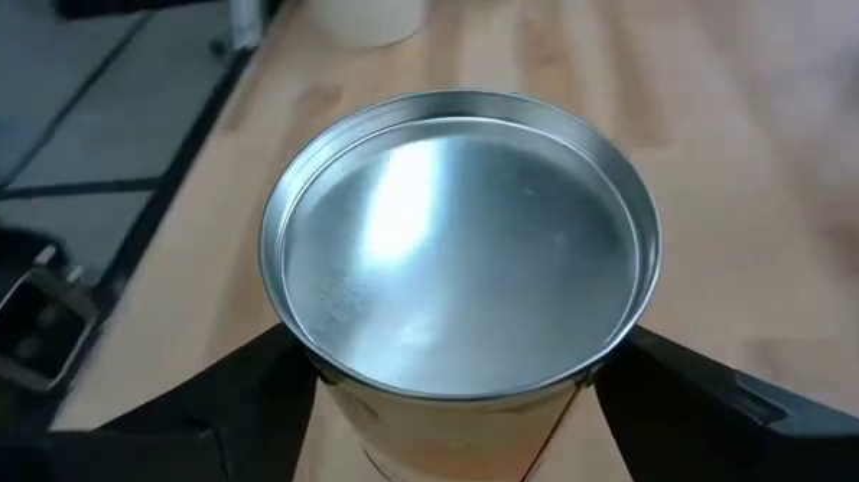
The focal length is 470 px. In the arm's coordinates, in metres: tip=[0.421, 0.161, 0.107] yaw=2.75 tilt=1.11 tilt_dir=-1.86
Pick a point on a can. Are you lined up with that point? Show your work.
Can: at (461, 233)
Where the gripper would land if lowered straight down: (466, 339)
Gap right in the picture ≈ 0.002 m
Gap up in the picture ≈ 0.013 m
Picture right, in the arm's axes = (cos(yaw), sin(yaw)) = (cos(2.75), sin(2.75)) = (-0.924, 0.382)
Picture up, in the arm's axes = (-sin(yaw), cos(yaw)) = (-0.382, -0.924)
Move = gap right × picture right + gap up × picture up = 0.002 × (-0.924, 0.382) + 0.013 × (-0.382, -0.924) = (-0.007, -0.011) m
Target = tip + move = (0.421, 0.161) + (-0.007, -0.011) = (0.414, 0.150) m
Distance to move = √((-0.007)² + (-0.011)²) = 0.013 m
Lined up (within 0.02 m)? 0.013 < 0.02, so yes
